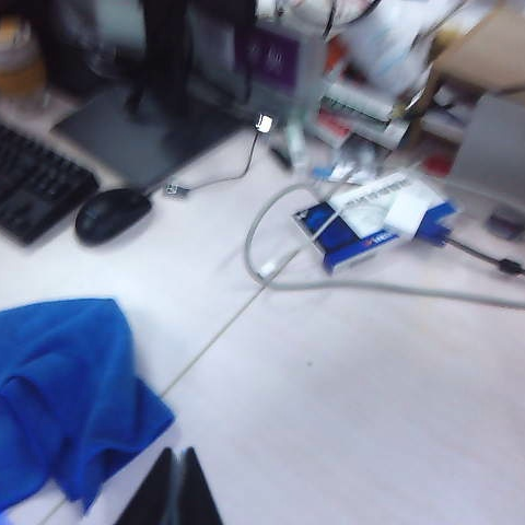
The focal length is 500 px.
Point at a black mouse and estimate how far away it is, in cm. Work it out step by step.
Location: (112, 210)
Edge pixels: (77, 234), (139, 192)
Size in the image = sqrt((139 - 77)**2 + (234 - 192)**2) = 75 px
Physical size ~ 9.9 cm
Depth = focal length * physical size / size in the image = 500 * 9.9 / 75 = 66.0 cm
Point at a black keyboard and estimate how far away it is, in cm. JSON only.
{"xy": [10, 177], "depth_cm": 68.4}
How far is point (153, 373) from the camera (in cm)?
53.2
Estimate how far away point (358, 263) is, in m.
0.614
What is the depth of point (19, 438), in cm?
48.2
